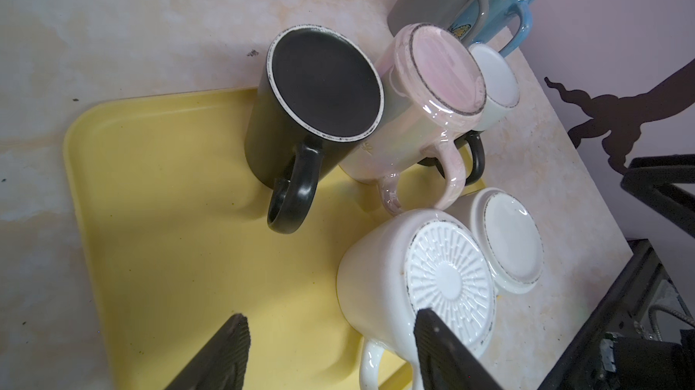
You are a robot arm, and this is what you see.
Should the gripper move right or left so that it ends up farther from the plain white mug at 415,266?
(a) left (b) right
(a)
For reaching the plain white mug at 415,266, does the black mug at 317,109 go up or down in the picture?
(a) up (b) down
(b)
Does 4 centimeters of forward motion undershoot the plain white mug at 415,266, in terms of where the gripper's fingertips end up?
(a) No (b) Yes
(b)
